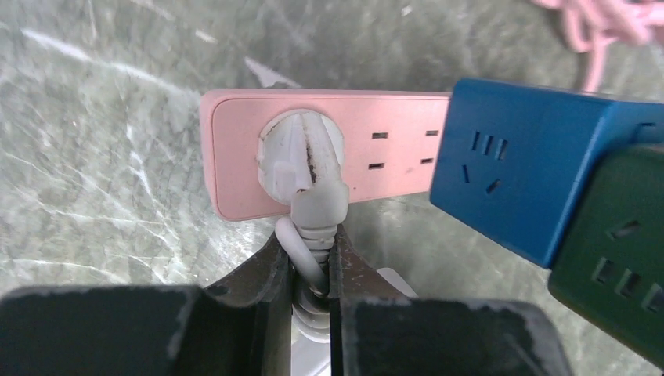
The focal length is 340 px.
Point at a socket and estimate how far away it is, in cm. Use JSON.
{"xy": [528, 135], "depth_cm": 11.1}
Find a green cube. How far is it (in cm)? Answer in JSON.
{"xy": [607, 274], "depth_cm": 9.6}
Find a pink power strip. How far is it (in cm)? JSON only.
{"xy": [391, 121], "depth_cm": 13.4}
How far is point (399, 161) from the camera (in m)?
0.144
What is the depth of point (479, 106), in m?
0.129
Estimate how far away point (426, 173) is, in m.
0.154
